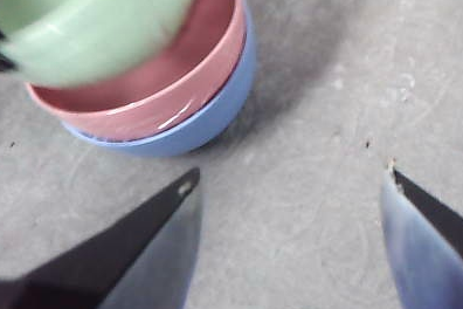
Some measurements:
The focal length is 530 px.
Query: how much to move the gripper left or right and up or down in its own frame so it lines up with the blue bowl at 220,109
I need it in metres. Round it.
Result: It's 0.05 m left and 0.06 m down in the gripper's frame.
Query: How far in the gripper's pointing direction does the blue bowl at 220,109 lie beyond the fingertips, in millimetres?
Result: Approx. 185 mm.
